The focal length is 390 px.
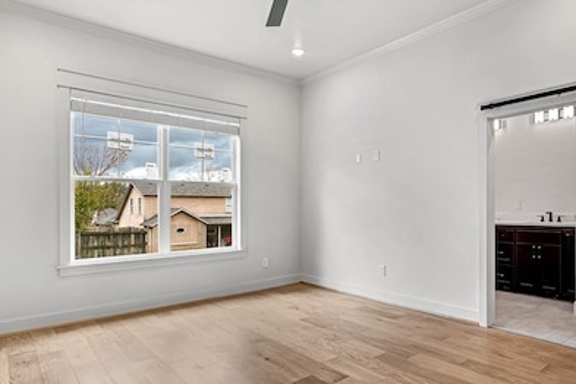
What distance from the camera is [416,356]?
2.80m

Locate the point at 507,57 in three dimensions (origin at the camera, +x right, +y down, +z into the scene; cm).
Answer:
(202, -123, 329)

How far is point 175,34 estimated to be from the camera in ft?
15.0

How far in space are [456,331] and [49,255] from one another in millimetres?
3949

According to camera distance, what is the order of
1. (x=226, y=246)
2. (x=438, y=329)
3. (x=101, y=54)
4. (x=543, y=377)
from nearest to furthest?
1. (x=543, y=377)
2. (x=438, y=329)
3. (x=101, y=54)
4. (x=226, y=246)

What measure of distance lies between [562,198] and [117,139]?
5.63 meters

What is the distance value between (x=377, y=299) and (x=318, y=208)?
1.61 m

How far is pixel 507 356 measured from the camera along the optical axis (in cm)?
267

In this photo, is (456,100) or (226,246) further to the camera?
(226,246)

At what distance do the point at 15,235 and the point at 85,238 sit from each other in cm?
59

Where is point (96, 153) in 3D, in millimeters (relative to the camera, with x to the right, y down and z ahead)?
(-1973, -404, 4590)

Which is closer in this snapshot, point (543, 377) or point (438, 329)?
point (543, 377)

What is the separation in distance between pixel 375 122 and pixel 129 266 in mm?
3250

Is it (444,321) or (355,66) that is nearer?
(444,321)

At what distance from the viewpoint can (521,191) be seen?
5.25 m

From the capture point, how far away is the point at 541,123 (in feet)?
16.7

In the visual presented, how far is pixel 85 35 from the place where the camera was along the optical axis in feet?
14.6

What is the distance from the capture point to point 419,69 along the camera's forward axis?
13.5 feet

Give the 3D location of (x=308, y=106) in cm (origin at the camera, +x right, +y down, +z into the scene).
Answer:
(36, -127, 583)

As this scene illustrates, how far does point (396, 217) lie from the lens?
438 centimetres

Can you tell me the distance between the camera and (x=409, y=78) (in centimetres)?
425

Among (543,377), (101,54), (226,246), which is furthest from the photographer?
(226,246)

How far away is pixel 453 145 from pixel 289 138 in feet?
8.89
